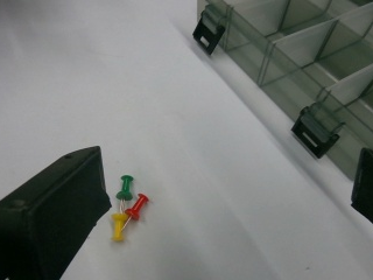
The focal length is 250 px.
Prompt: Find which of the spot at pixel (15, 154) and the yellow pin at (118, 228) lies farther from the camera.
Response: The spot at pixel (15, 154), by depth.

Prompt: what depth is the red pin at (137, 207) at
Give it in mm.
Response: It's about 145 millimetres away.

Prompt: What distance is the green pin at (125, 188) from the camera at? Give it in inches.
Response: Roughly 5.9 inches from the viewpoint.

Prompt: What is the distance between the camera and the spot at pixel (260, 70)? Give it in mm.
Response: The camera is 184 millimetres from the spot at pixel (260, 70).

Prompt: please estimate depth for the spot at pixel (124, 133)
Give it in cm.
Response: Approximately 17.5 centimetres.

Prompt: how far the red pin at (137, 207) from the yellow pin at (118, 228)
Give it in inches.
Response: 0.6 inches

